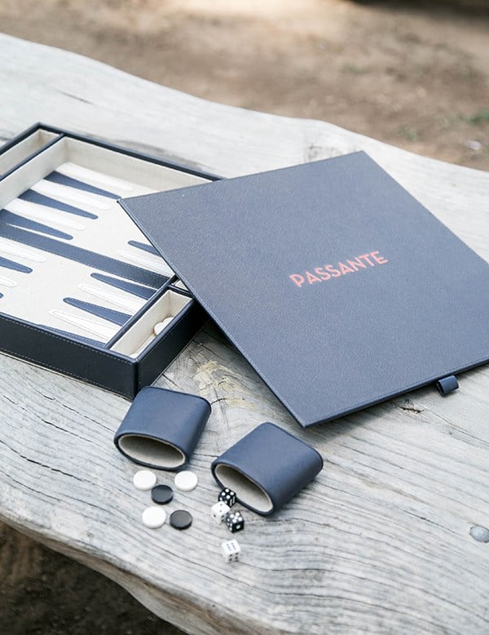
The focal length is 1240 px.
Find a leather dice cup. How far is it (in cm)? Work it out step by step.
Location: (266, 468)
Opposite edges: (215, 478), (321, 458)
Size in pixels = √((321 − 215)² + (478 − 458)²) = 108 px
True size ≈ 10.2 cm
Distance from the camera = focal length × true size / size in pixels = 1240 × 10.2 / 108 = 117.1 cm
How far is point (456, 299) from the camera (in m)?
1.386
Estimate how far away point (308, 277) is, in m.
1.355
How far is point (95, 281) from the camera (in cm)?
141.6
